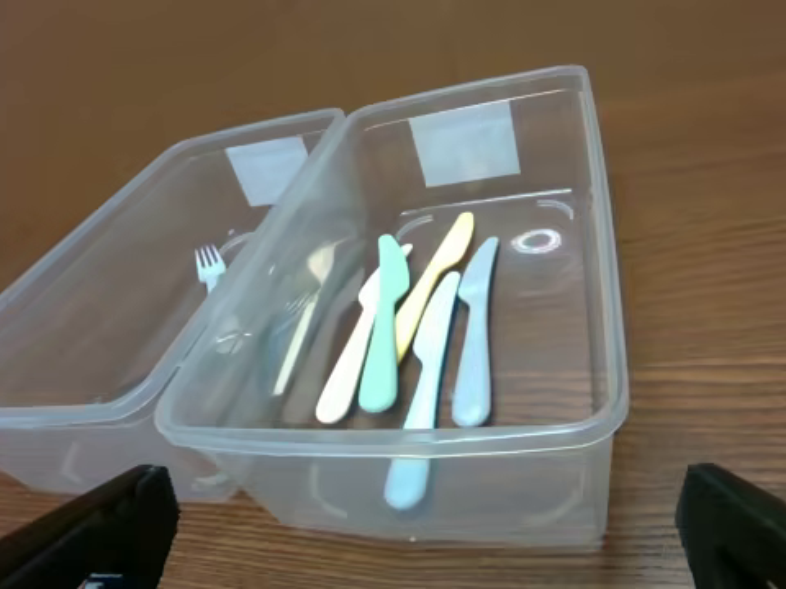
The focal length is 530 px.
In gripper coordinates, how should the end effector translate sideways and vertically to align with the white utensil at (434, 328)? 0.7 cm to the right; 9.2 cm down
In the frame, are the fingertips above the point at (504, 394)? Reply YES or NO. NO
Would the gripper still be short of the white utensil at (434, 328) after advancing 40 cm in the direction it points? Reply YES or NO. NO
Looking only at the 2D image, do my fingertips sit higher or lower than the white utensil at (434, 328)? lower
